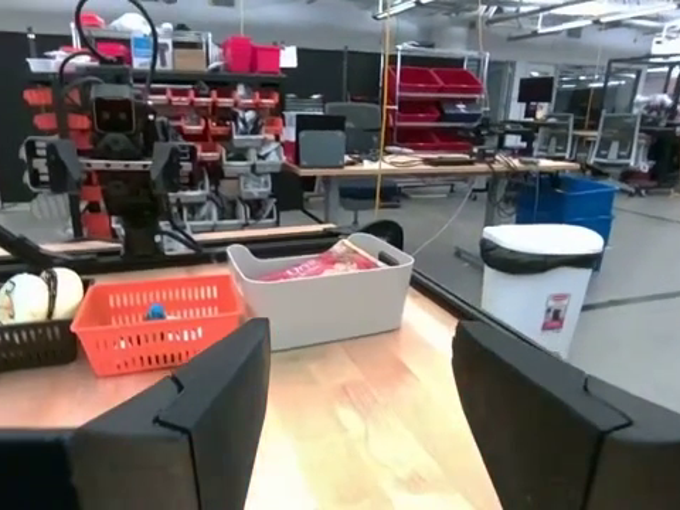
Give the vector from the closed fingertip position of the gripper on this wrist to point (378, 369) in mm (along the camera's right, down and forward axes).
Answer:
(32, 91, 336)

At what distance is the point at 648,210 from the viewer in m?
4.98

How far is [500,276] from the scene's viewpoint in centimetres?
174.6

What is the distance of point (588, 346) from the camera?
2.21 meters

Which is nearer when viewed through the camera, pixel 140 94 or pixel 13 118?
pixel 140 94

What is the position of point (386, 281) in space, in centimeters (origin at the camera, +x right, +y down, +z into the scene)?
(4.8, 2.8, 48.9)

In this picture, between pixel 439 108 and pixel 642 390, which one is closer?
pixel 642 390

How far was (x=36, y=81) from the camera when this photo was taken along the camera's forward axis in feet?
7.51

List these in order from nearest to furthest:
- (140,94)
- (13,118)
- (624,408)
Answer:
1. (624,408)
2. (140,94)
3. (13,118)

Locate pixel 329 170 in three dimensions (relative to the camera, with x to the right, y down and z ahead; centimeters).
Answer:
(-5.7, -41.4, 225.4)

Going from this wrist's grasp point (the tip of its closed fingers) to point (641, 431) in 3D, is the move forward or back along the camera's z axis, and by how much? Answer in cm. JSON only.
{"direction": "back", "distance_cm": 5.1}

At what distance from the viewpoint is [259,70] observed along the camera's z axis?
2106 millimetres

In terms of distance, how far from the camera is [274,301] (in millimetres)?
445

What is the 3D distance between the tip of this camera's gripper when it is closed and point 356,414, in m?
0.29

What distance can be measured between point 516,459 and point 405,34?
18.583 ft

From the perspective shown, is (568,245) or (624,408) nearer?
(624,408)

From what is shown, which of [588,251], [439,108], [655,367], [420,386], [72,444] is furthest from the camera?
[439,108]

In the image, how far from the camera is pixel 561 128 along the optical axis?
5.43 meters

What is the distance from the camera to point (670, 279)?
10.065 feet

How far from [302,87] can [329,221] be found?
2.53 meters

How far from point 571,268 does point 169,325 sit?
1651 millimetres

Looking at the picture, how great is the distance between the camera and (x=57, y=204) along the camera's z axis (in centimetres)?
270.5

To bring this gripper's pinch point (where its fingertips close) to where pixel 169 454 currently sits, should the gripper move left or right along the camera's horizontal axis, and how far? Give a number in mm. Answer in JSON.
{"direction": "left", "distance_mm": 24}

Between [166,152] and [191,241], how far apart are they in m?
0.22

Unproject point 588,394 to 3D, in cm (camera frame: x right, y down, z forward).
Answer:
(3.7, 2.1, 6.9)

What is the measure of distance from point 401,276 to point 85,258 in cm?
46.6

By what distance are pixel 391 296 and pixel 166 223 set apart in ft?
1.38
